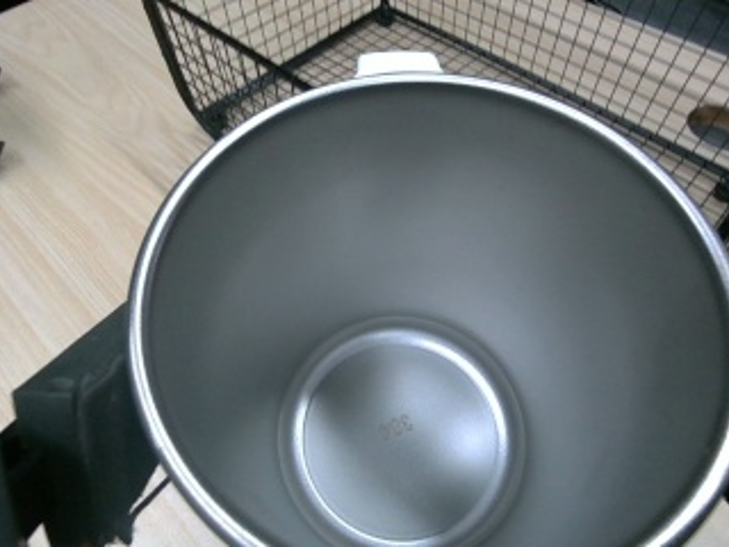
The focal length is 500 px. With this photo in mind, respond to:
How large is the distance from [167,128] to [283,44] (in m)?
0.122

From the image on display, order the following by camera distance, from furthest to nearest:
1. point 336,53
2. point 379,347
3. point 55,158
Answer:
point 336,53, point 55,158, point 379,347

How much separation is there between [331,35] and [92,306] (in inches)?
10.93

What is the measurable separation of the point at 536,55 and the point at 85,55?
0.375 m

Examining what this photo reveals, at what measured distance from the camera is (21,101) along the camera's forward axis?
39.0 cm

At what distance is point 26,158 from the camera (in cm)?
35.3

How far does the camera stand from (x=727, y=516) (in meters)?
0.211

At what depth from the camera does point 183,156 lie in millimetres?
346

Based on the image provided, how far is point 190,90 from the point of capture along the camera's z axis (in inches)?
13.26

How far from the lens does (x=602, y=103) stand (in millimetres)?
359

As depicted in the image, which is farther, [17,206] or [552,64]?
[552,64]

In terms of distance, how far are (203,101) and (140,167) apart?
6.8 cm

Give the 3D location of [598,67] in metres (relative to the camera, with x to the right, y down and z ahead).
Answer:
(0.182, -0.161, 0.382)

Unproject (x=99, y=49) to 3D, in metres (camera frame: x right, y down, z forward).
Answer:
(-0.227, -0.192, 0.424)

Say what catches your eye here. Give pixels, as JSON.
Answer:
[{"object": "steel cup", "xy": [436, 320]}]

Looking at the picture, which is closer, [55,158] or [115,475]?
[115,475]

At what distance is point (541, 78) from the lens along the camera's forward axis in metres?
0.374

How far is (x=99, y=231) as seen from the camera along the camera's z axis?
313mm
